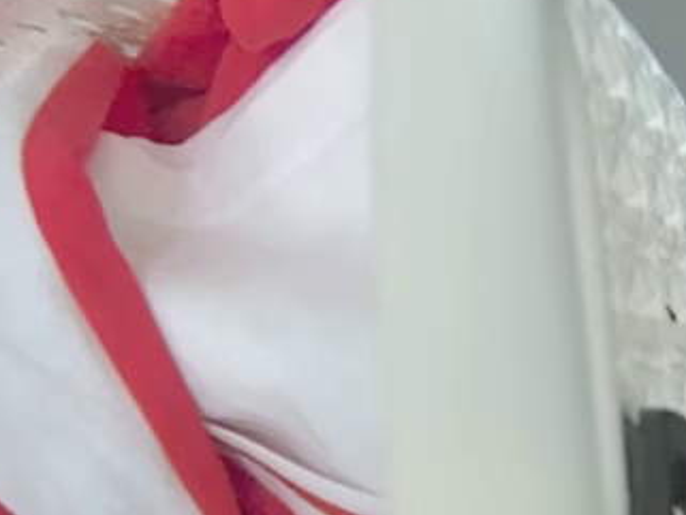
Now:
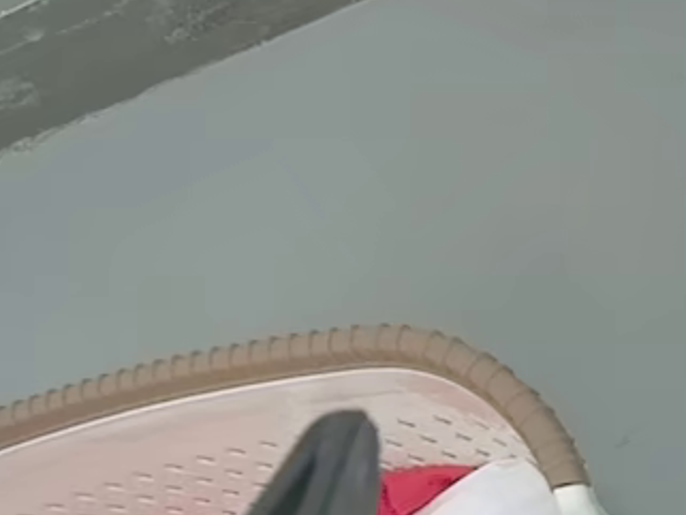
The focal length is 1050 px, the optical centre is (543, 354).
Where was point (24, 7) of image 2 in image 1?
out of view
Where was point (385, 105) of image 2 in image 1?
out of view
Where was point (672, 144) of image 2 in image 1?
out of view
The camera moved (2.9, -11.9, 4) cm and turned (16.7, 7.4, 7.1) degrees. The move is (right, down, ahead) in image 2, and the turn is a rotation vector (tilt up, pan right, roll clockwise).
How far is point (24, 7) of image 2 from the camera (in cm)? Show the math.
Same point in image 1: out of view, so can't triangulate
Depth ≈ 49.8 cm
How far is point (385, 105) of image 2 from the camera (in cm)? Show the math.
Same point in image 1: out of view, so can't triangulate
Depth ≈ 50.0 cm
